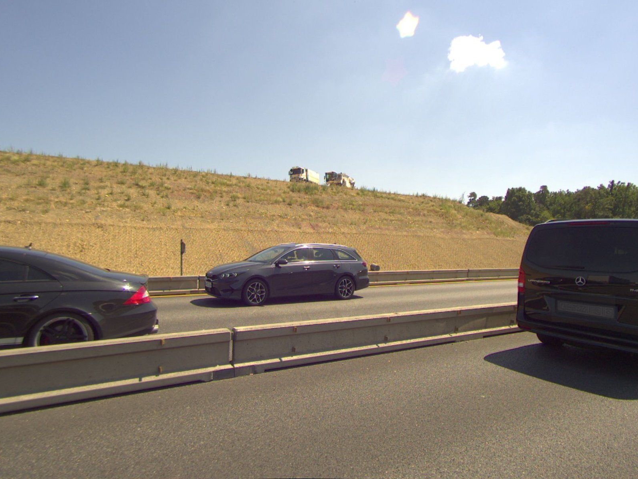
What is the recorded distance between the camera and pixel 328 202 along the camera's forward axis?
59809 mm

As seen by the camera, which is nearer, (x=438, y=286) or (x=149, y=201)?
(x=438, y=286)

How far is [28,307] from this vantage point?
4.13 meters

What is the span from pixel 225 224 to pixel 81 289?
36.3 metres

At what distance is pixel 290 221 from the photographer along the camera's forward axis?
151 feet

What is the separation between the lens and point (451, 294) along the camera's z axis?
462 inches

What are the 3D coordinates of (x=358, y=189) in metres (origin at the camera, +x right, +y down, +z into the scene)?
(7.05, -8.61, 70.21)

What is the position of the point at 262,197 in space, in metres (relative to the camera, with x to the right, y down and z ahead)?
(-7.81, -5.50, 53.95)

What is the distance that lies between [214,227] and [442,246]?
3102 cm

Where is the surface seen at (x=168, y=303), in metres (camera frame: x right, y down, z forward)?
(-2.02, 0.83, 5.19)

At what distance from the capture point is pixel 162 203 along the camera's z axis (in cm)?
4433

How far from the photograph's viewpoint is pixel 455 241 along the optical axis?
57176 mm

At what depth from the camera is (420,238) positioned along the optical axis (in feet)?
176

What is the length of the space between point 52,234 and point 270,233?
64.4 feet

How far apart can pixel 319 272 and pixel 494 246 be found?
5639 centimetres

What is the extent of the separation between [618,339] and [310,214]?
167ft

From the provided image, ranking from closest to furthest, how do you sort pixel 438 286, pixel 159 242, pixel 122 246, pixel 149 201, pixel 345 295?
pixel 345 295, pixel 438 286, pixel 122 246, pixel 159 242, pixel 149 201

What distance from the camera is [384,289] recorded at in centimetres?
1235

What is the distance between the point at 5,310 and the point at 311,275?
6.78 m

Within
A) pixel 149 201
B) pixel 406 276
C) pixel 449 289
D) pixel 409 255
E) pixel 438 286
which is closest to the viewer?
pixel 449 289

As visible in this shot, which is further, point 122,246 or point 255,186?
point 255,186

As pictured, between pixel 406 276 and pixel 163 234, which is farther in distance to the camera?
pixel 163 234

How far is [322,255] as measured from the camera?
1054cm
